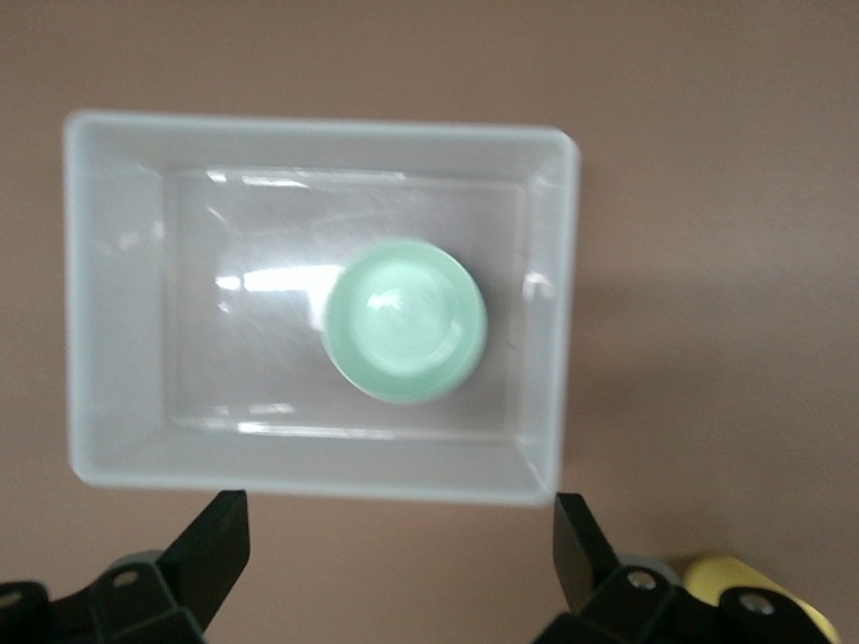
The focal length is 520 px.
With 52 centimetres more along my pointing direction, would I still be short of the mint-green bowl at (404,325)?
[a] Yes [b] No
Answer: b
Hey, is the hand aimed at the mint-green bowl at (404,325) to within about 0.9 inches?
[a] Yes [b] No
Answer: b
